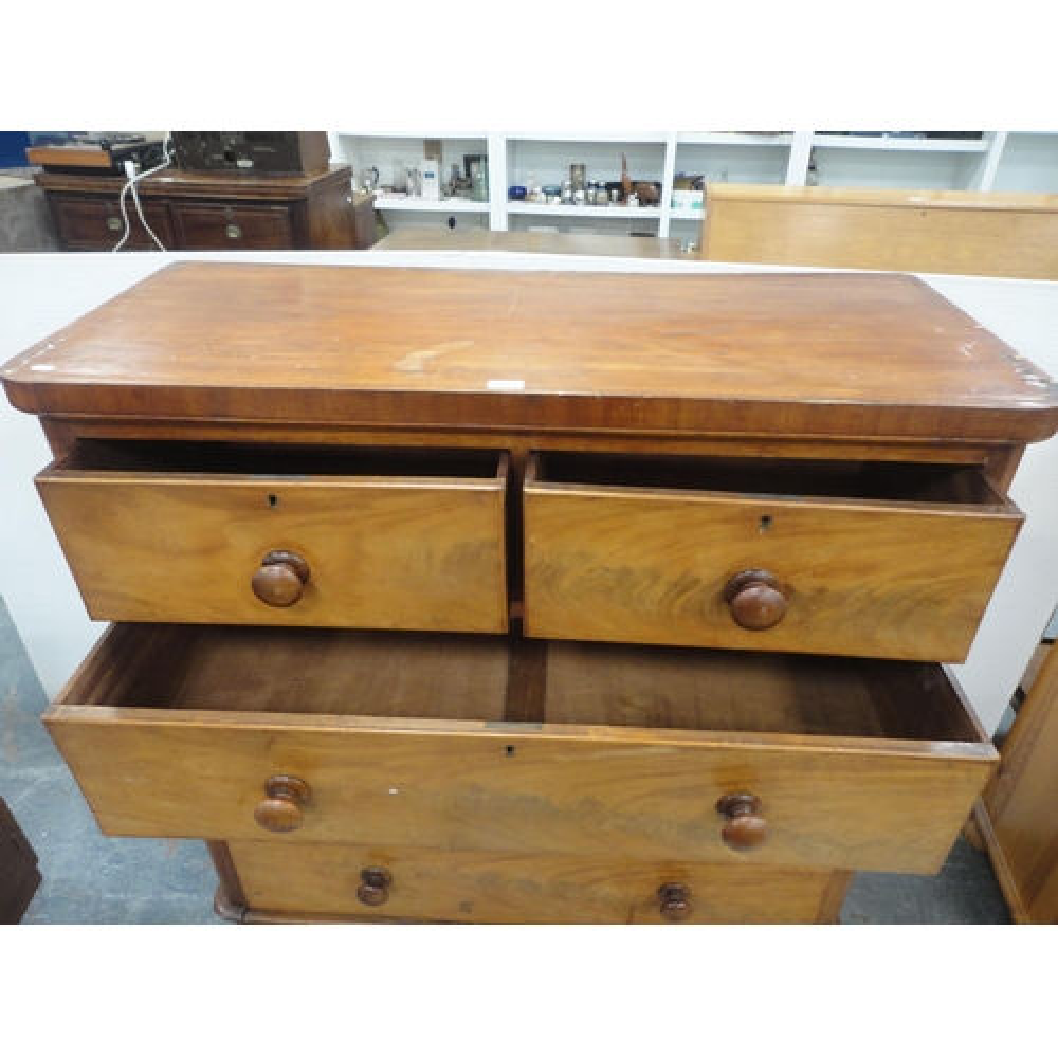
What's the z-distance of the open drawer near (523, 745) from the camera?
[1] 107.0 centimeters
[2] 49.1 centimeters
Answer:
[1] 107.0 centimeters
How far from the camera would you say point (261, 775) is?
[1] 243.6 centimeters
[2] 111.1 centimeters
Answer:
[2] 111.1 centimeters
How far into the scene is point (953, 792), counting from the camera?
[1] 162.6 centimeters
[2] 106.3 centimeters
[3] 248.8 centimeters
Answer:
[2] 106.3 centimeters
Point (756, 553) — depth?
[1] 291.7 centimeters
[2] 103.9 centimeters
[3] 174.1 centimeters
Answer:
[2] 103.9 centimeters
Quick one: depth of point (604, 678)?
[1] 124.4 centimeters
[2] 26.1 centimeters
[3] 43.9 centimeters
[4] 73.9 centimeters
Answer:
[1] 124.4 centimeters
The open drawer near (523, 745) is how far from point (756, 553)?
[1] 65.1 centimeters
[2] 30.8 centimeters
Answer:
[2] 30.8 centimeters
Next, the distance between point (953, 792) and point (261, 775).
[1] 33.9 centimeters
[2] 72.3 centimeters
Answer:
[2] 72.3 centimeters
